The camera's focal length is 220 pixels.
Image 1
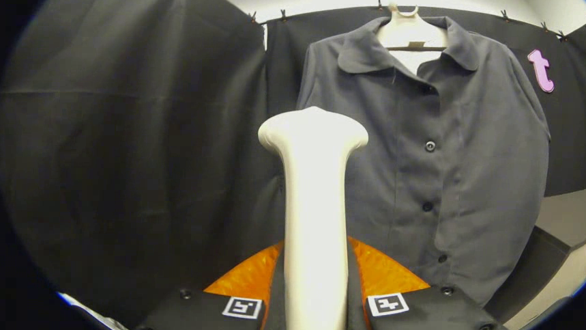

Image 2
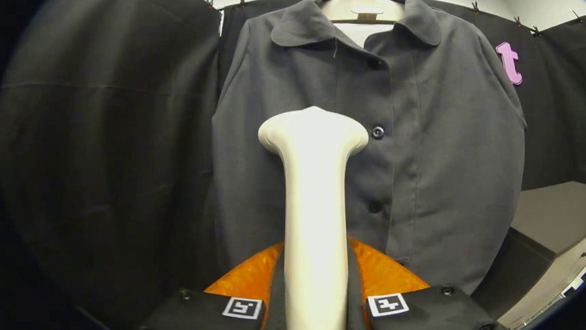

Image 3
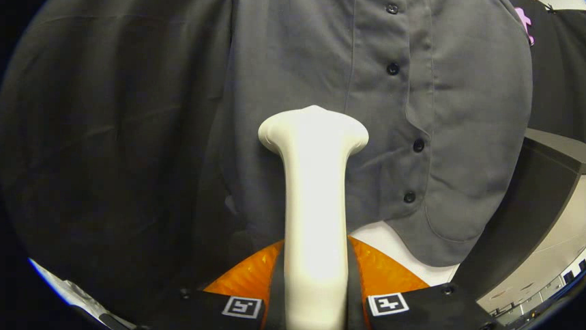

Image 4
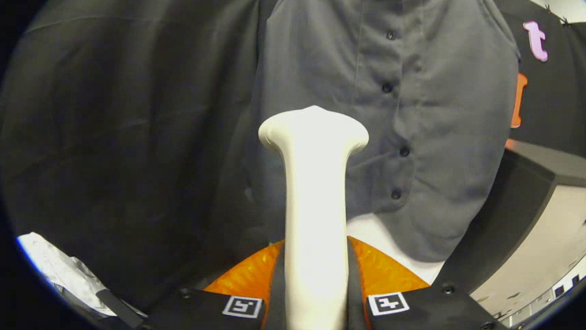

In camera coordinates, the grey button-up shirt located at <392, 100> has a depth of 296 mm.
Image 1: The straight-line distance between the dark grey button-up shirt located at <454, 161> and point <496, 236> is 163 mm.
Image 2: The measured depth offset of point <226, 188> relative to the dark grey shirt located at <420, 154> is 40 mm.
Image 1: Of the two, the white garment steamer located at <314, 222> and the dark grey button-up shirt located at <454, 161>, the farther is the dark grey button-up shirt.
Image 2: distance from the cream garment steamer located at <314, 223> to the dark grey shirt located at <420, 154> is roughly 196 mm
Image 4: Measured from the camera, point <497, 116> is 223 mm away.
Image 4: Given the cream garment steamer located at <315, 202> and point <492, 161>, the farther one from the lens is point <492, 161>.
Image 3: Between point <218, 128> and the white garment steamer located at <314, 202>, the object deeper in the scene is point <218, 128>.
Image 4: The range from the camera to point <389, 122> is 304 mm.
